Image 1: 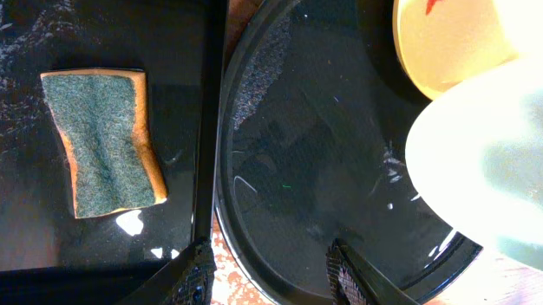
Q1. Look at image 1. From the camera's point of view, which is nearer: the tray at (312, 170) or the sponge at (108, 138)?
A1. the sponge

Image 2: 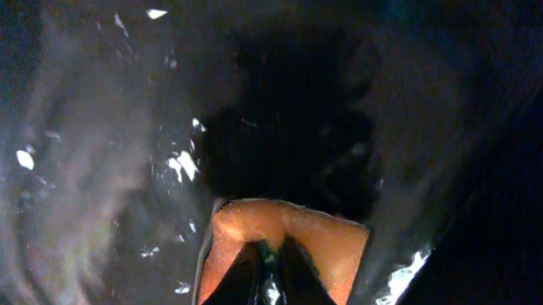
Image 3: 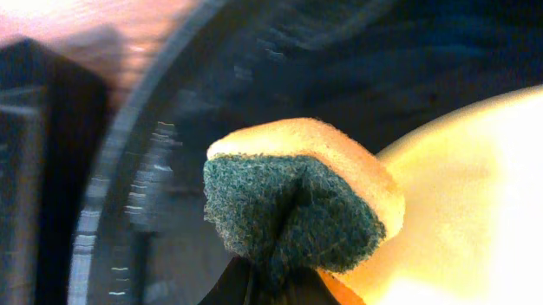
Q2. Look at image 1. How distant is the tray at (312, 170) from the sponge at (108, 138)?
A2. 16.1 cm

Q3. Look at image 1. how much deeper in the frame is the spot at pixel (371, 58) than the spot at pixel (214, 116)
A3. 4.1 cm

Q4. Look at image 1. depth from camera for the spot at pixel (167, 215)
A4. 21.6 cm

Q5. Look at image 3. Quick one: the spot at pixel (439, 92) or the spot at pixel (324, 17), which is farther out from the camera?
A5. the spot at pixel (324, 17)

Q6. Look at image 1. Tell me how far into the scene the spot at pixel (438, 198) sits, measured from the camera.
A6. 23.5 cm

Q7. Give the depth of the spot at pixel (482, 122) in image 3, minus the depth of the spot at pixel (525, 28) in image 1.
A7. -17.0 cm

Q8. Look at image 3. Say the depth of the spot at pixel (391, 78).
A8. 11.3 cm

